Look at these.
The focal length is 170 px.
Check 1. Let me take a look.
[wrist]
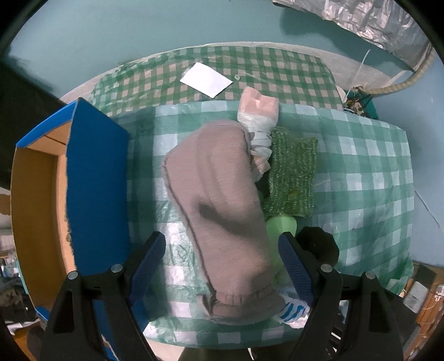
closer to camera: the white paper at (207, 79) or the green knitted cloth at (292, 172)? green knitted cloth
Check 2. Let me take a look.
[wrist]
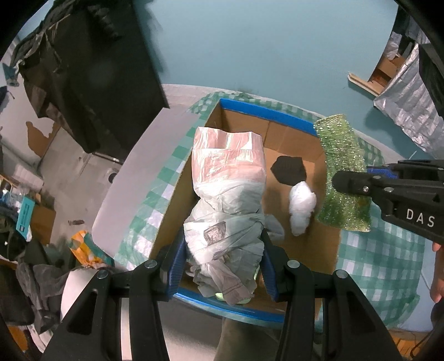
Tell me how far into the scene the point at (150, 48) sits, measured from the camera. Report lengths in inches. 25.4
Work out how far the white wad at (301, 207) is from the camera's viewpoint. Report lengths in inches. 10.6
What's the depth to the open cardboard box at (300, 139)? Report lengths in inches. 11.5
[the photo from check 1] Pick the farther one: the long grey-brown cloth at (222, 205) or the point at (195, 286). point at (195, 286)
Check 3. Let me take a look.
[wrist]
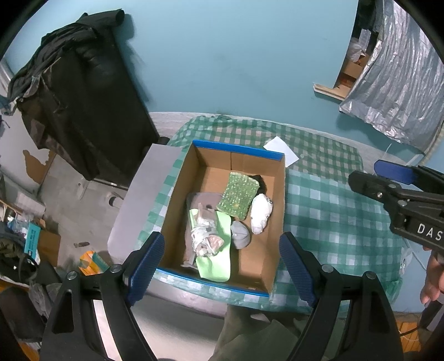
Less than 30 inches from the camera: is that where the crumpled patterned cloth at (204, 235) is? Yes.
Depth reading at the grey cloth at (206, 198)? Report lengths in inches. 16.9
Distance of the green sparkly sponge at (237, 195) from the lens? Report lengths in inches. 16.3
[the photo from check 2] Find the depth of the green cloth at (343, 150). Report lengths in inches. 4.4
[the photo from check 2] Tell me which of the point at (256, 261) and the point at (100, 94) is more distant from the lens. point at (100, 94)
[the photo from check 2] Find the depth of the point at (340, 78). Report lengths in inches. 20.3
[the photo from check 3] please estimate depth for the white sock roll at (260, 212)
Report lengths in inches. 15.3
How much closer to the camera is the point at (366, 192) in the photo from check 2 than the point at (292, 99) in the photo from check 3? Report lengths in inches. 26.3
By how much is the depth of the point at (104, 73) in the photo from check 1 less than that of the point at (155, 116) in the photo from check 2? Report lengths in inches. 16.6
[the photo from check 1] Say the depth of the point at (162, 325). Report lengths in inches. 7.6
